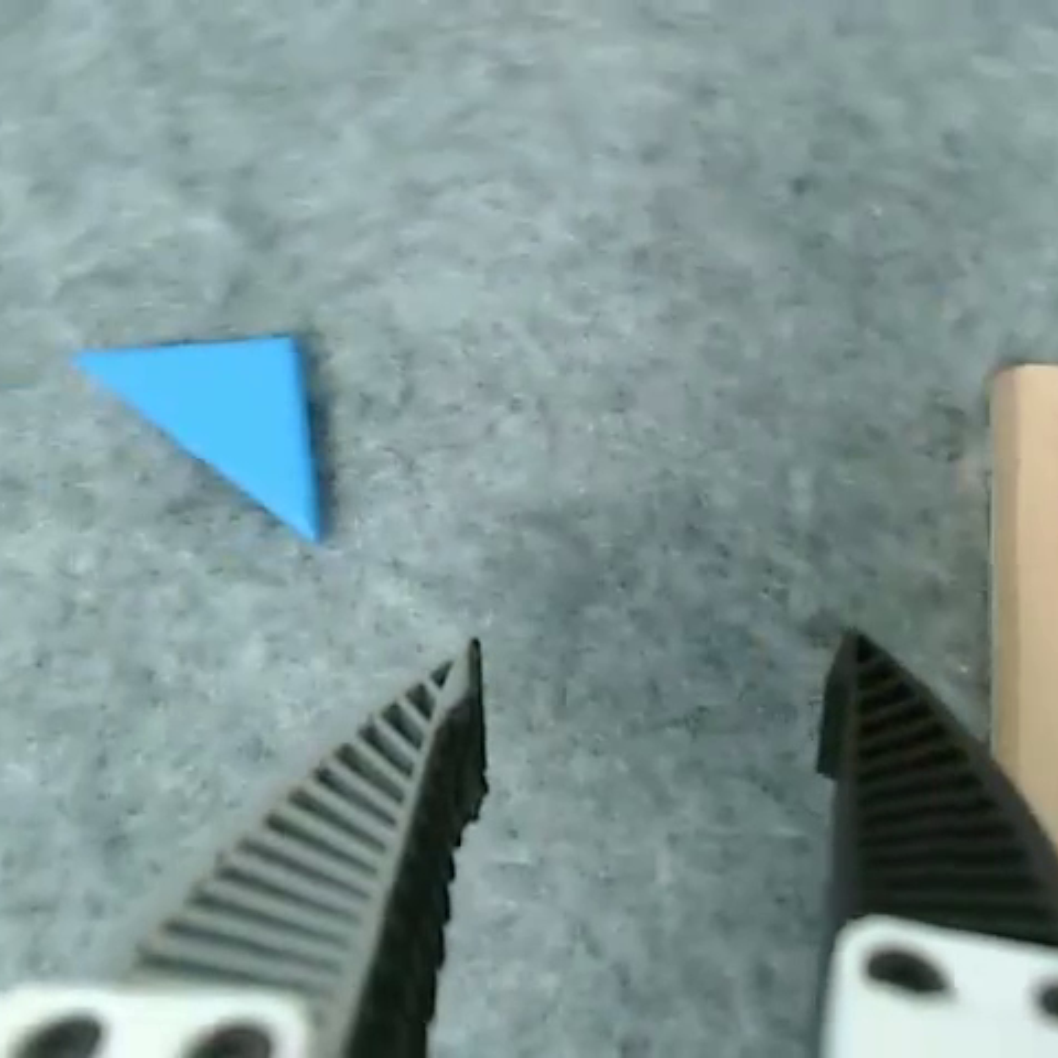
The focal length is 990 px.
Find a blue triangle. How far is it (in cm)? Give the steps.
Position in the image: (230, 422)
Endpoints: (194, 455), (285, 332)
Span in the image = √((285 - 194)² + (455 - 332)²) = 153 px
Physical span ≈ 2.3 cm
Depth = focal length · physical span / span in the image = 990 · 2.3 / 153 = 14.9 cm
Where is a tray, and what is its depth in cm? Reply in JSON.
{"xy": [1026, 554], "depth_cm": 16.0}
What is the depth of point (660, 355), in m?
0.163
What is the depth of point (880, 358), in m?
0.165
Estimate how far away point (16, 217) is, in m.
0.162
